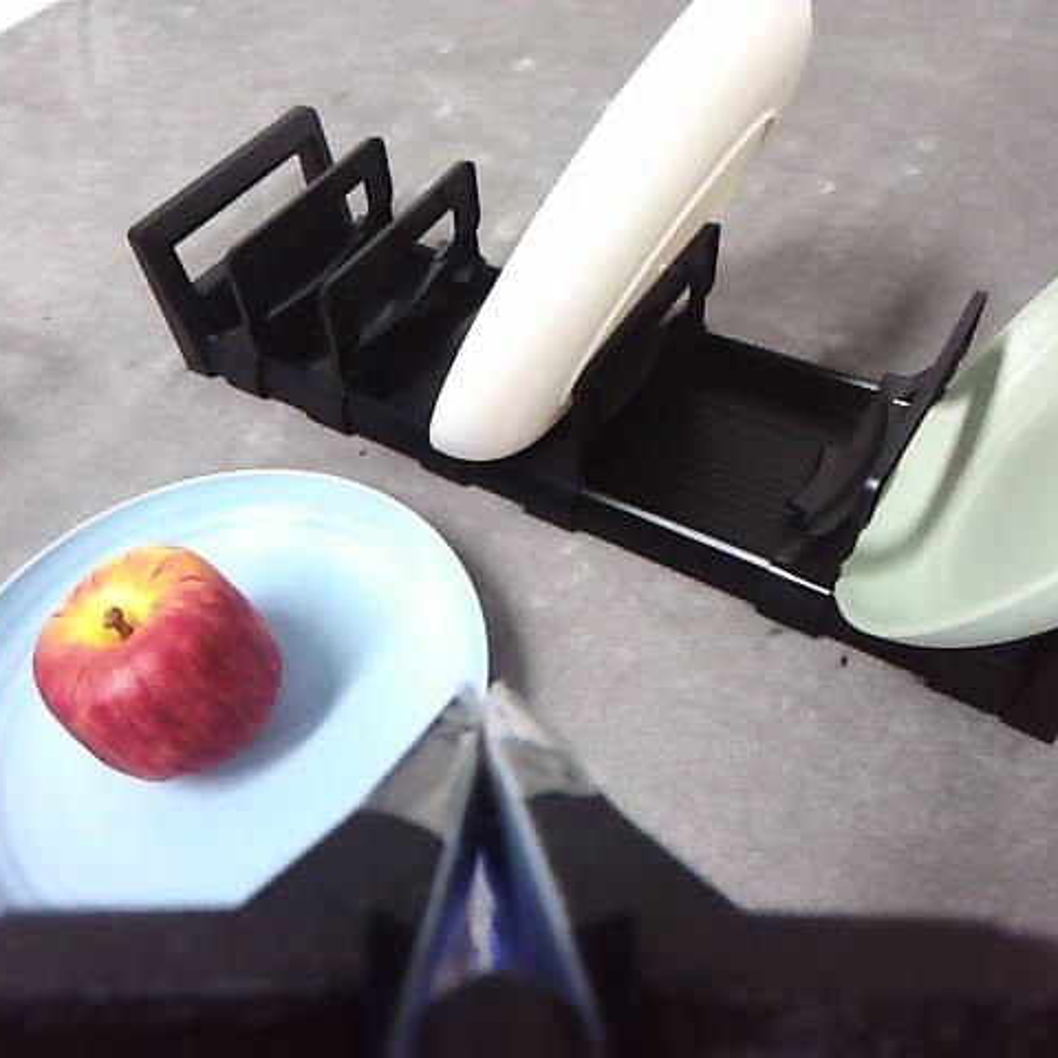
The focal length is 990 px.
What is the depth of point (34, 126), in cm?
67.5
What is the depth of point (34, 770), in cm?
35.2
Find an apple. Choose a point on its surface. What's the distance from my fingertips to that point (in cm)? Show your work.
Where the fingertips would meet: pixel (490, 764), depth ≈ 12.3 cm
Apple: pixel (157, 664), depth ≈ 29.3 cm
Forward = object depth - fingertip depth = 29.3 - 12.3 = 17.0 cm
Right of the fingertips ≈ -9.7 cm
Down from the fingertips ≈ 1.1 cm
Distance = √(forward² + right² + down²) = √(17.0² + (-9.7)² + 1.1²) = 19.6 cm
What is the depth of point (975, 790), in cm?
31.0
